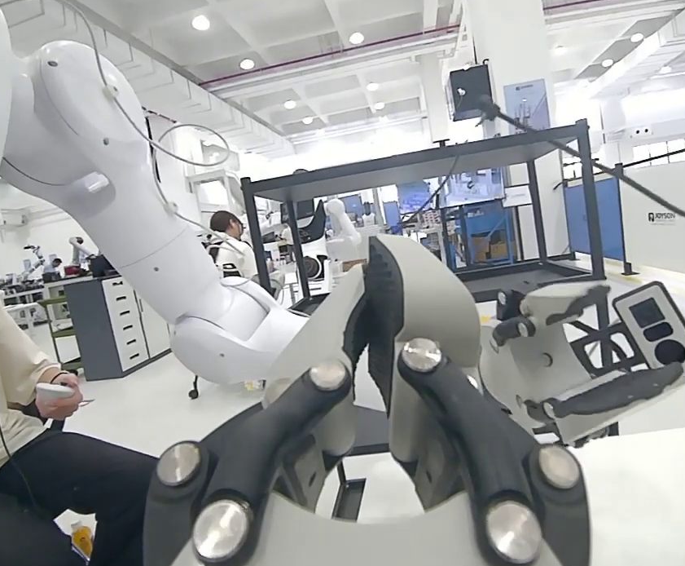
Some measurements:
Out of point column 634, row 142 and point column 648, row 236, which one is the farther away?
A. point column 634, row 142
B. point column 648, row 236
A

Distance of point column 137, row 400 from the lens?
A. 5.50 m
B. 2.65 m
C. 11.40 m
B

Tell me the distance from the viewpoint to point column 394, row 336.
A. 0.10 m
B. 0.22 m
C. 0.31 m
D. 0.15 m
A

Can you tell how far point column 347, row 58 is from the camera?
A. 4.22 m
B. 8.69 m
A

